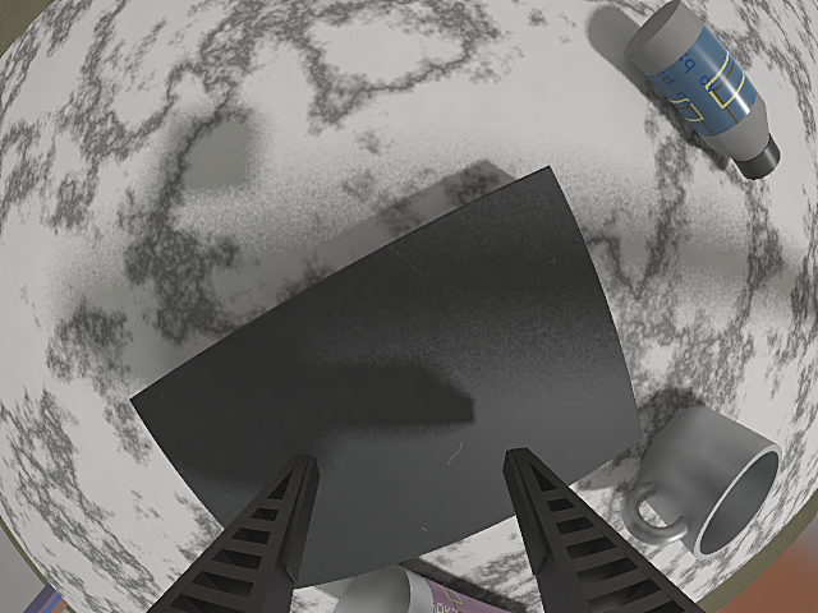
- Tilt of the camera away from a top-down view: 9°
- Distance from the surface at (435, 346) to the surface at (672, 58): 16 centimeters
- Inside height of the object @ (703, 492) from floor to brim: 6 centimeters
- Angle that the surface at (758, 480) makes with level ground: 90°
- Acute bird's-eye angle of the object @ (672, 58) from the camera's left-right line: 35°
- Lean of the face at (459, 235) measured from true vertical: 90°
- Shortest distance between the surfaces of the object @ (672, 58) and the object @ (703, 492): 13 centimeters
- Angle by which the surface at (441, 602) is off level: 88°
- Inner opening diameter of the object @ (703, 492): 7 centimeters
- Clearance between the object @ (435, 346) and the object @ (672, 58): 9 centimeters
